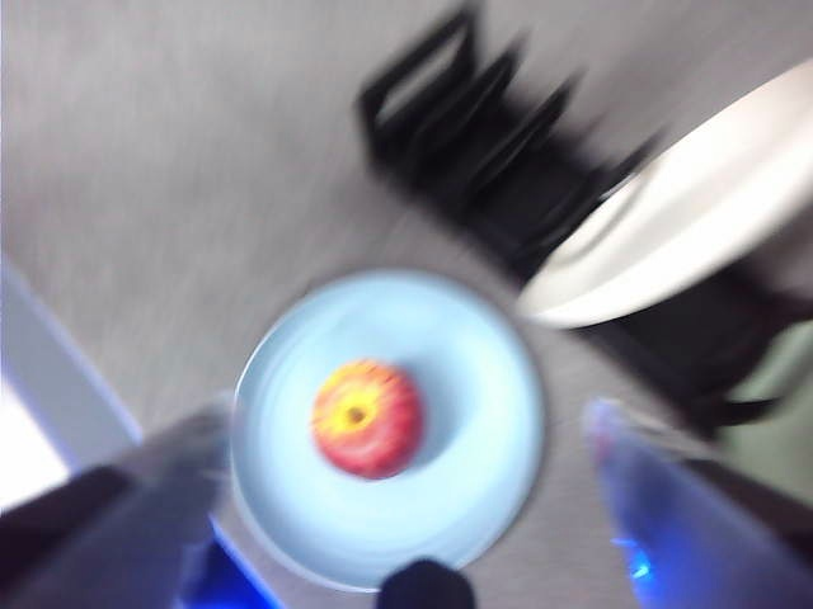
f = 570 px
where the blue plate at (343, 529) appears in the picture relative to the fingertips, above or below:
below
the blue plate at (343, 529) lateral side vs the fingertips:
left
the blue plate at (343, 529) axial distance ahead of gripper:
17.1 centimetres
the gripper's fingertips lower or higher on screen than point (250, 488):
higher
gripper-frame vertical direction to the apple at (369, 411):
down
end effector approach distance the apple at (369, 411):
16.6 centimetres
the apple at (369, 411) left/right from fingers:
left: 2.7 centimetres
